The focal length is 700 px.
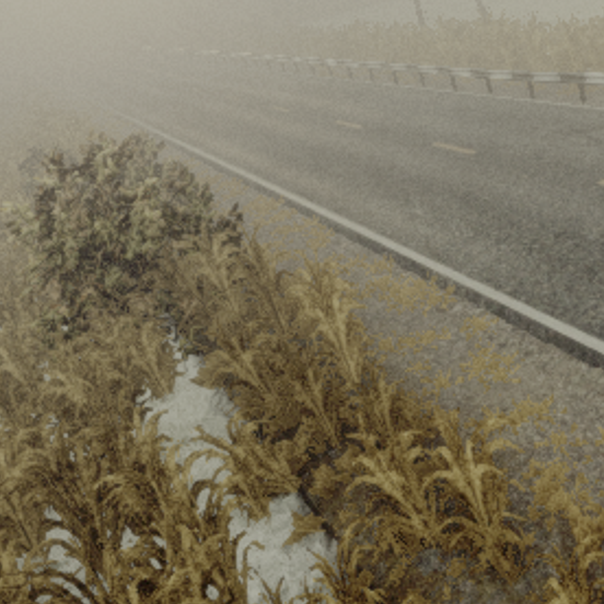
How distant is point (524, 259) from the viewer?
11.0 meters

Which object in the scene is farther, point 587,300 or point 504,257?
point 504,257

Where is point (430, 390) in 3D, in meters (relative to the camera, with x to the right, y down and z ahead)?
(1.73, 1.14, 9.46)

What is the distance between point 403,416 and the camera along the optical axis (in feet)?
27.6

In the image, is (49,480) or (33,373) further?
(33,373)

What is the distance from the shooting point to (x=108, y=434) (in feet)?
29.6

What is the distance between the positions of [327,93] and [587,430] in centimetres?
2175

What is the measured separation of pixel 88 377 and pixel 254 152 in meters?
12.6

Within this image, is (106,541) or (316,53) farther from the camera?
(316,53)

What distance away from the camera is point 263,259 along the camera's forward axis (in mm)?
11260

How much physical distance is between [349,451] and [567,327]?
10.8ft

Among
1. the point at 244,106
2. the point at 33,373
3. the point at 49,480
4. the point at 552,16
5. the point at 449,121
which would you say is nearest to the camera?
the point at 49,480

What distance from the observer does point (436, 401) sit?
8.41 meters

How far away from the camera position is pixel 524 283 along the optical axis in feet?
34.3

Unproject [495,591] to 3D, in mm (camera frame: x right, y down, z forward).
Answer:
(1809, 2594, 6682)

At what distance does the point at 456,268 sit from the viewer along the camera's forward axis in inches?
459

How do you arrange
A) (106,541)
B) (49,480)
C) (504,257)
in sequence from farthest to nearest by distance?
(504,257) → (49,480) → (106,541)

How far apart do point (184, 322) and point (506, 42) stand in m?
15.3

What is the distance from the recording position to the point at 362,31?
31057mm

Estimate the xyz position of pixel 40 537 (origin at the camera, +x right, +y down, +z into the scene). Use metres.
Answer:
(-2.94, 2.67, 9.91)

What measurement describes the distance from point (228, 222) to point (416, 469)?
6167 millimetres
